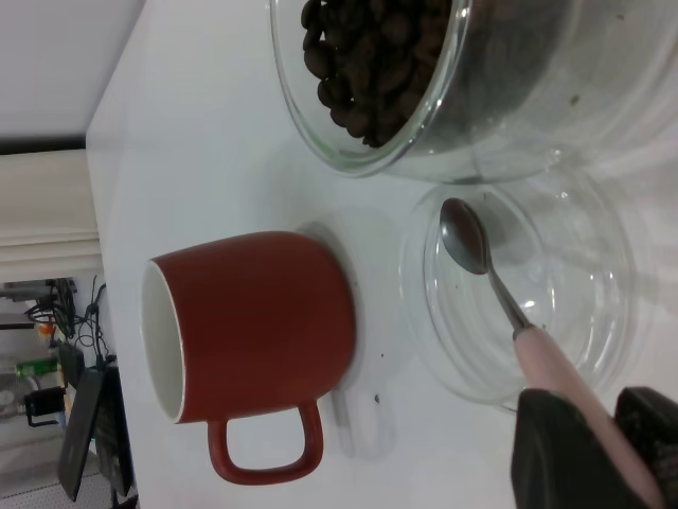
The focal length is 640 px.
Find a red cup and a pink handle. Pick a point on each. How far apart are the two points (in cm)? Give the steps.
Red cup: at (248, 322), depth ~ 28.4 cm
Pink handle: at (547, 368), depth ~ 13.3 cm
Gap across the image ~ 8.2 cm
Depth gap = 28.4 - 13.3 = 15.1 cm
Total distance = sqrt(gap across the image**2 + depth gap**2) = sqrt(8.2**2 + 15.1**2) = 17.2 cm
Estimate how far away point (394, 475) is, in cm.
30.6
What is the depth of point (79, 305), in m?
1.688
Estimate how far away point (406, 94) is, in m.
0.149
